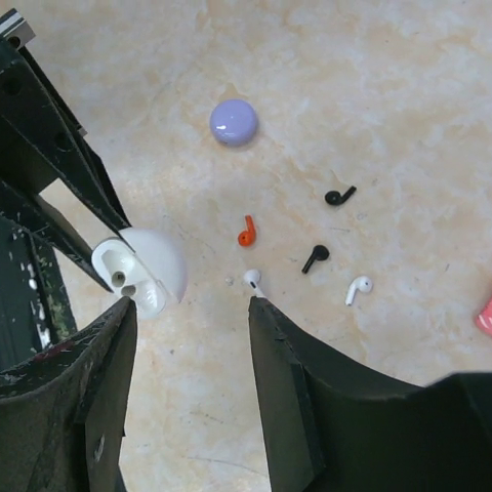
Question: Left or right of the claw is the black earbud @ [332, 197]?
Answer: Right

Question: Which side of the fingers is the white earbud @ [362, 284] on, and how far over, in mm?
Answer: 151 millimeters right

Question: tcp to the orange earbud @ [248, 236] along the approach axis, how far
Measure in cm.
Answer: 18.6 centimeters

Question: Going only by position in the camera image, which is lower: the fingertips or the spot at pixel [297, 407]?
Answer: The spot at pixel [297, 407]

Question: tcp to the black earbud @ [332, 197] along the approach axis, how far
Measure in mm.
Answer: 214 millimeters

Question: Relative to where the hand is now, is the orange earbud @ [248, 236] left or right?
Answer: Right

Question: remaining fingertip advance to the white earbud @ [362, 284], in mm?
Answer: 135 millimeters

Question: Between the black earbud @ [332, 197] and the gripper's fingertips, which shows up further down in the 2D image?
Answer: The gripper's fingertips

